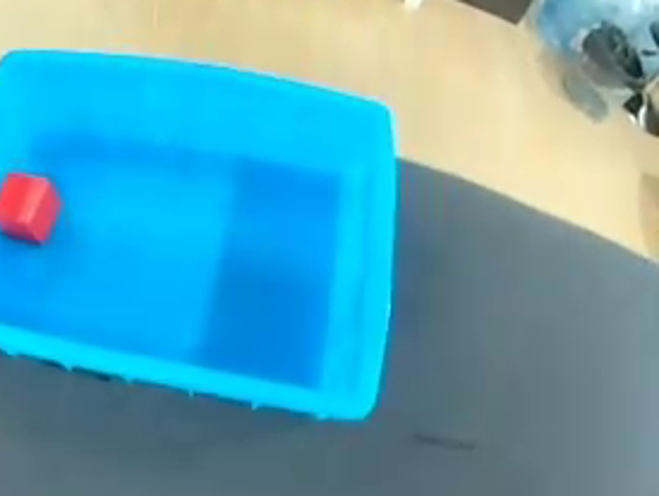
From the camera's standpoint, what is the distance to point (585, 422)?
0.317 metres

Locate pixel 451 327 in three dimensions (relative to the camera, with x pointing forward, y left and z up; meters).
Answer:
(0.315, -0.079, -0.047)

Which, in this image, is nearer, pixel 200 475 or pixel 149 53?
pixel 200 475

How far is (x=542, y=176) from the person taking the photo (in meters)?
1.441

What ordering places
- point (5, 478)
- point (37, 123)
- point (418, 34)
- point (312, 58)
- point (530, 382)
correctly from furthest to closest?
point (418, 34) > point (312, 58) > point (530, 382) > point (37, 123) > point (5, 478)

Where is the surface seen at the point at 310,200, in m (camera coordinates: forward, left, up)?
(0.320, 0.011, 0.030)

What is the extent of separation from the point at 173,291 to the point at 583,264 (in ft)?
1.010

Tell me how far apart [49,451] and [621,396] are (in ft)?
1.301

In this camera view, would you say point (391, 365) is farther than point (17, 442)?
Yes

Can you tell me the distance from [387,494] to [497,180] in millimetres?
1242

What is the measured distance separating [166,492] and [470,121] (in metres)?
1.400

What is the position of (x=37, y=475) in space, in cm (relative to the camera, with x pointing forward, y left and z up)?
(21.6, 15.1, -11.9)

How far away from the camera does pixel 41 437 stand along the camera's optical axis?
0.225m

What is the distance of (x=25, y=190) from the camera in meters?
0.244

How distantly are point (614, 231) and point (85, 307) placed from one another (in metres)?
1.627

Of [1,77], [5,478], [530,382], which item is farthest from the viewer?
[530,382]

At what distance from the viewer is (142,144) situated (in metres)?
0.302

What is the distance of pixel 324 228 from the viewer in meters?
0.315

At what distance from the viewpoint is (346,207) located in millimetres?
320

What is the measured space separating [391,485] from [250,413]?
92mm

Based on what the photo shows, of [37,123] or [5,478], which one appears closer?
[5,478]

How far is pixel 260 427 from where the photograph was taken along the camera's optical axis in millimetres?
259

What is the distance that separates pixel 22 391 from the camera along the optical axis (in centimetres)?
23.2
